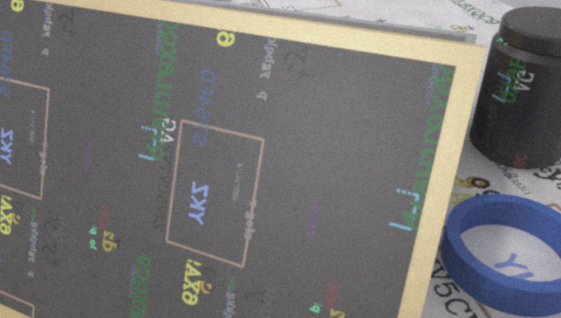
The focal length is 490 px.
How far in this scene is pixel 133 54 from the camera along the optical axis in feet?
0.793

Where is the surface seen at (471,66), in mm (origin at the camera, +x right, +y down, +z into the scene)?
(72, -35, 185)

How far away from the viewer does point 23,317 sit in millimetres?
296

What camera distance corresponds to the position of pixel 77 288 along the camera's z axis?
0.904 feet

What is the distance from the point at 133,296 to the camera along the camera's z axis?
261 mm

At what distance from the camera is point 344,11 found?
770 mm

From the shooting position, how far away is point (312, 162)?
213 millimetres

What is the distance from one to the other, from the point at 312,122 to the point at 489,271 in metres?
0.177

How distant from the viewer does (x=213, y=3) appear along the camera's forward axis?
23.04 inches

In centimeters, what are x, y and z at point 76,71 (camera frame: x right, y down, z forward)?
(-10.6, -4.6, 25.6)

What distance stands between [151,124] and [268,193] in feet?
0.229

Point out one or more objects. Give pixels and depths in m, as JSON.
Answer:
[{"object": "jar", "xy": [535, 85], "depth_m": 0.382}]

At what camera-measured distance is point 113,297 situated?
26.6 centimetres

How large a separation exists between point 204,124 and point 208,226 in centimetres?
4.9

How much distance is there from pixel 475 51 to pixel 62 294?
0.821 feet
